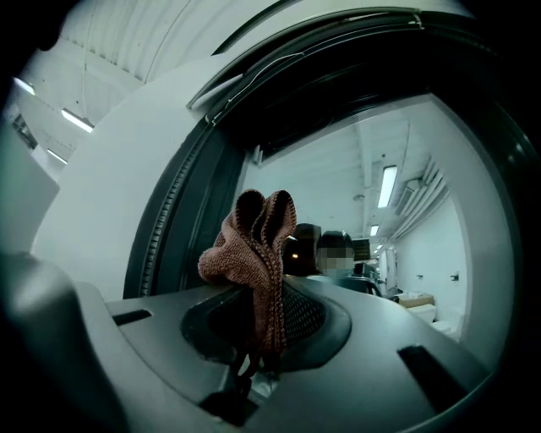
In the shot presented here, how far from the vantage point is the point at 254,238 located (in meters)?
0.095

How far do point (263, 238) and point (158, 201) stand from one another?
31.0 cm

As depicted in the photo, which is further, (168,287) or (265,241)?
(168,287)

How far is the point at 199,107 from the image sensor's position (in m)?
0.362

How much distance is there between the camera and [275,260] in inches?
3.63

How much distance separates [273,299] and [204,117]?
1.872ft

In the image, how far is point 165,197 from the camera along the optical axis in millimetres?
251

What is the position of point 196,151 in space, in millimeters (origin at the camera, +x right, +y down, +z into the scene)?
(-215, -181, 318)

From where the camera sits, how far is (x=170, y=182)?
0.901ft

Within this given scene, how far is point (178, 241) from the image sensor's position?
256 mm

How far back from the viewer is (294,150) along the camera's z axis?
473 mm

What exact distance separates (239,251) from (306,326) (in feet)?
0.215

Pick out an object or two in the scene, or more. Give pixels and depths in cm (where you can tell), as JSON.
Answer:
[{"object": "glass", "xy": [397, 170]}, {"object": "cloth", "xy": [255, 254], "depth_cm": 9.1}]

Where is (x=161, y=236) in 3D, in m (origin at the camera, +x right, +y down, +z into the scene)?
(-0.236, 0.048, 0.226)

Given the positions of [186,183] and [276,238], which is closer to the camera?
[276,238]

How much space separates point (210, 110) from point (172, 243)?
459mm

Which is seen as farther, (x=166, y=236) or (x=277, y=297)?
(x=166, y=236)

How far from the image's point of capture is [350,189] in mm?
2127
